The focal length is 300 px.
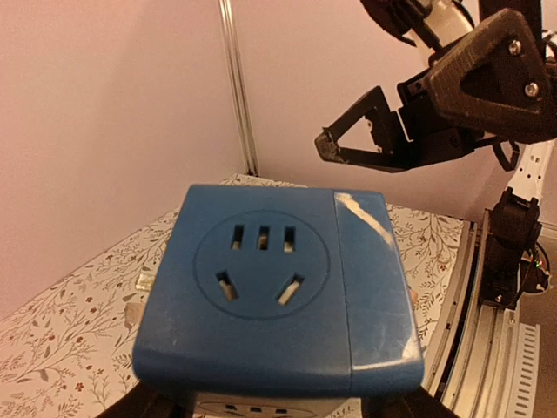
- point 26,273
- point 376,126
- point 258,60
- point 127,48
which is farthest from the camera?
point 258,60

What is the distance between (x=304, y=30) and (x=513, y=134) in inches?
28.43

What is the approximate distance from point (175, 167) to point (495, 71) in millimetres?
792

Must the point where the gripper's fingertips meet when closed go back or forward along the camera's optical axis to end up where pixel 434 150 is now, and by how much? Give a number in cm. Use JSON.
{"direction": "forward", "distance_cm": 9.0}

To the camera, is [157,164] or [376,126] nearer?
[376,126]

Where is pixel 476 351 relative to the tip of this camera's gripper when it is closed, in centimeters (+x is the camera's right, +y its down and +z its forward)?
(27.7, 15.1, 21.9)

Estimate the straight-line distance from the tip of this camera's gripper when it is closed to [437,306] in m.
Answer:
0.41

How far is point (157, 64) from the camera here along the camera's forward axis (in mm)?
664

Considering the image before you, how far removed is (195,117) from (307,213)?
80.5 centimetres

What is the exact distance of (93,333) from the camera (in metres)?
0.43

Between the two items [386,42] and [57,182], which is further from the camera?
[386,42]

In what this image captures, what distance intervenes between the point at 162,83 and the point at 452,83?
754mm

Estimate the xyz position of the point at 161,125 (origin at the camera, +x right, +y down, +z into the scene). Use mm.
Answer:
(-302, -206, 725)

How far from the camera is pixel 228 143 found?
928 millimetres

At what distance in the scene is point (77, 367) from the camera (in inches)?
14.15

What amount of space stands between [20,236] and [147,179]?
0.36m

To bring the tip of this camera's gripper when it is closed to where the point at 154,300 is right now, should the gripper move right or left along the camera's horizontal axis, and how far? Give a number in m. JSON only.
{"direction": "left", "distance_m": 0.026}

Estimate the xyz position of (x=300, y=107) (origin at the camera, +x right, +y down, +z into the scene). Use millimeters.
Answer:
(69, -270, 801)

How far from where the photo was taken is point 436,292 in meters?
0.43

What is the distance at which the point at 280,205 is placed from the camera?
0.08 metres

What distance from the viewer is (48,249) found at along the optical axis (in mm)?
536

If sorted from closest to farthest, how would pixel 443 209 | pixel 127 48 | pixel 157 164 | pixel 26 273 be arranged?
pixel 26 273
pixel 127 48
pixel 443 209
pixel 157 164

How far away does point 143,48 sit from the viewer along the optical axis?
0.62 meters

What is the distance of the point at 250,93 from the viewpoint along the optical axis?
890 millimetres

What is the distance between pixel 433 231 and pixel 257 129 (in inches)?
24.50

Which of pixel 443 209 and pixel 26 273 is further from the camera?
pixel 443 209

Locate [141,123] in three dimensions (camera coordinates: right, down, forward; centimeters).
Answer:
(-33.8, -20.3, 67.6)
